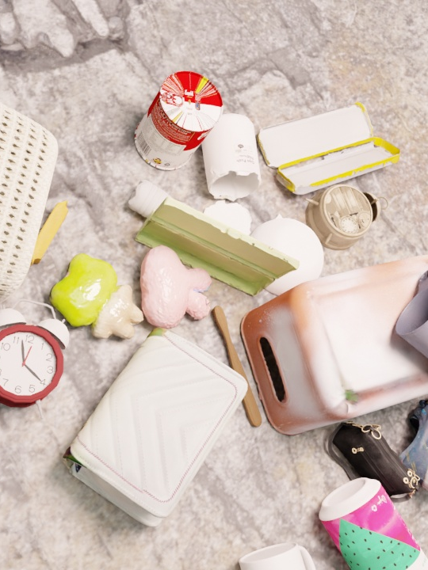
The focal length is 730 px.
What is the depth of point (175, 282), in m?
0.92
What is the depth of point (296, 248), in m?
0.99
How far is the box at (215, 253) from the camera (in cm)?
92.8
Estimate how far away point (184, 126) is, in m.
0.93
